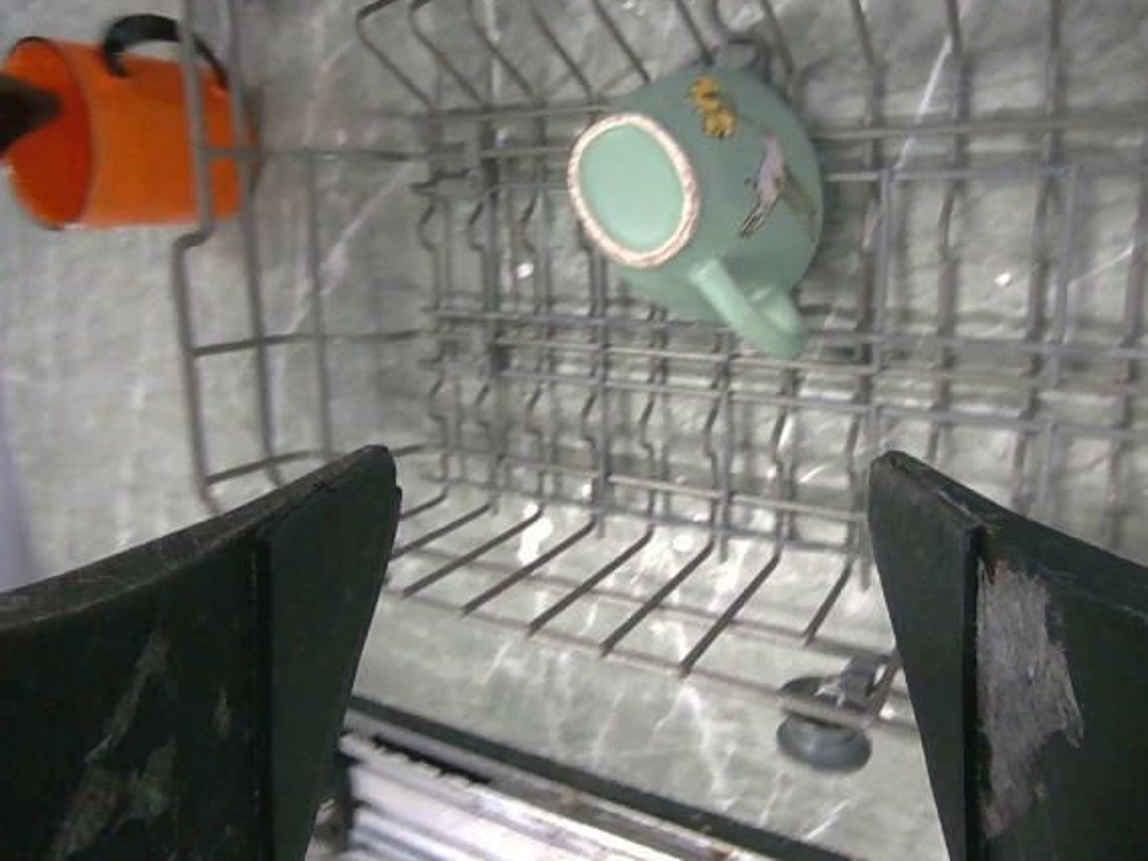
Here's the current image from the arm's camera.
How distant is the mint-green cup at [694, 182] from the orange mug at [110, 164]?
Options: 289 millimetres | 178 millimetres
289 millimetres
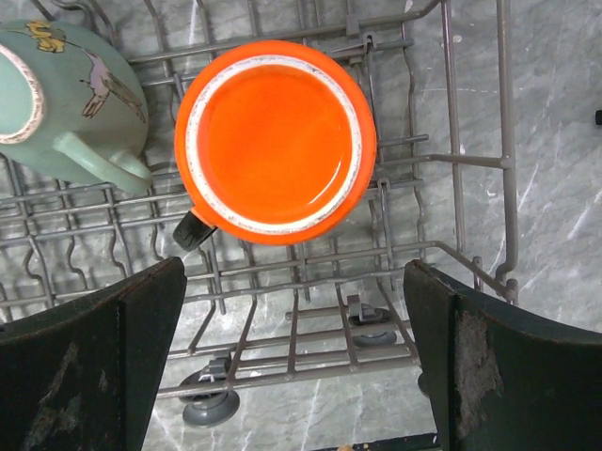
How distant is the mint-green cup at [73, 113] from the orange mug at [277, 135]?
Options: 108 millimetres | 66 millimetres
108 millimetres
